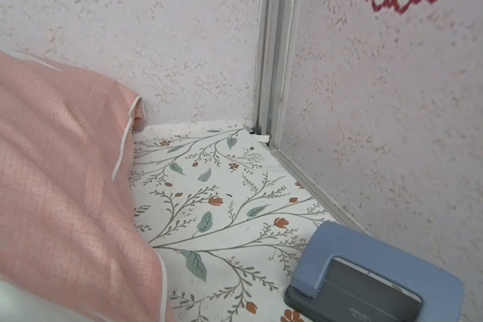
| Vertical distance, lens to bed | 8.1 in |
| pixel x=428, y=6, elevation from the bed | 6.8 in |
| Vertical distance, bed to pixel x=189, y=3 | 5.9 in |
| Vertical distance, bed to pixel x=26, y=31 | 4.9 in |
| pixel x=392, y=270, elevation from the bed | 1.8 in |
